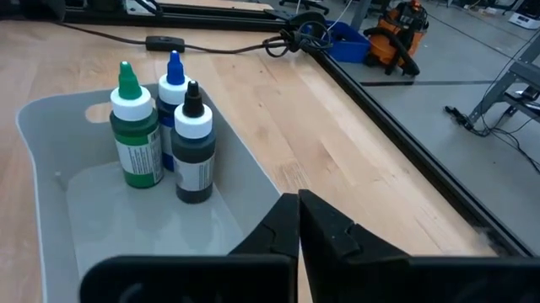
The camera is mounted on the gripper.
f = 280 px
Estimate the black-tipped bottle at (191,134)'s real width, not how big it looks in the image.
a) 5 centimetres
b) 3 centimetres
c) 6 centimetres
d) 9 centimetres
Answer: b) 3 centimetres
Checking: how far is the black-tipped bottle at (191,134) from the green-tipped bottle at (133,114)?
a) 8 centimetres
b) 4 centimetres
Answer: b) 4 centimetres
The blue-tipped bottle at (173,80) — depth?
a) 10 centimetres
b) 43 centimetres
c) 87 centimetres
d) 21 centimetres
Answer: d) 21 centimetres
